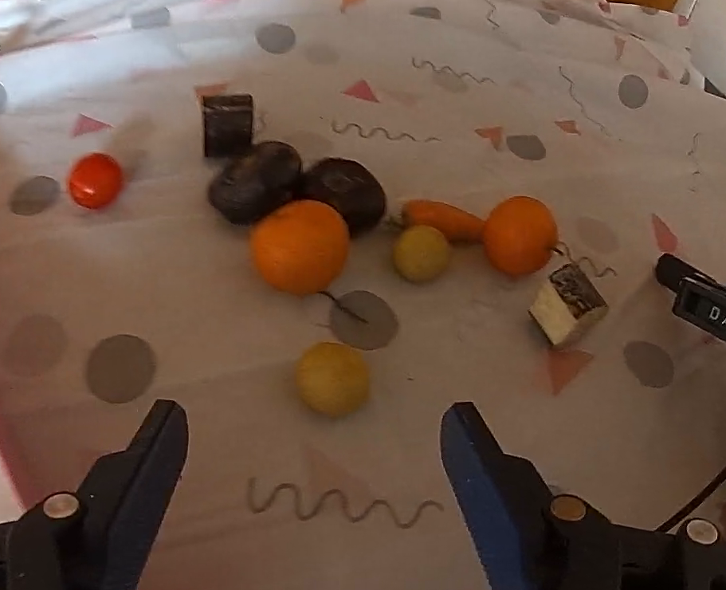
The camera sees the tablecloth near (476, 107) at a depth of 33 cm.
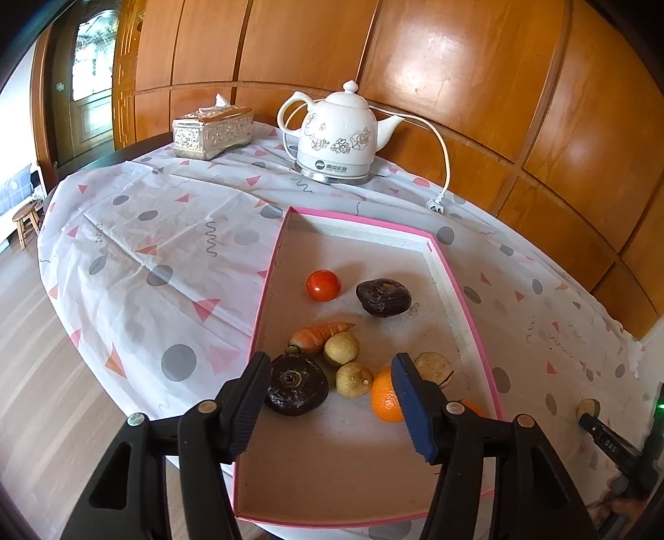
The camera sees the spot at pixel (215, 333) at a depth of 19 cm.
